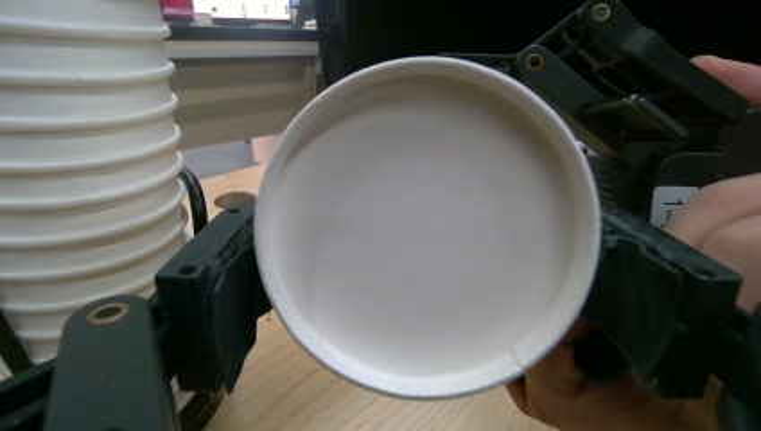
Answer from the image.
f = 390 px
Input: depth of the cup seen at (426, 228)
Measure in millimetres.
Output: approx. 83 mm
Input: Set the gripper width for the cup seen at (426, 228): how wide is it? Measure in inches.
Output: approx. 2.7 in
